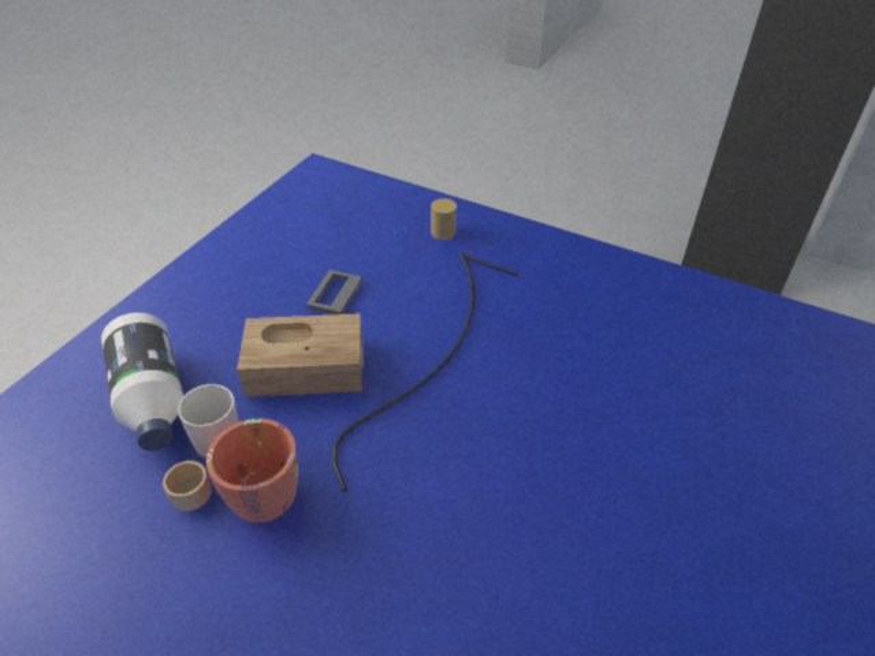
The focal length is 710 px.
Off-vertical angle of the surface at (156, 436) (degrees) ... 1
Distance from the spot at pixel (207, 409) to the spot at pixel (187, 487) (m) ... 0.077
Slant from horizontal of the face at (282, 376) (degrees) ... 90
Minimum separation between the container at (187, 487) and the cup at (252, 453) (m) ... 0.013
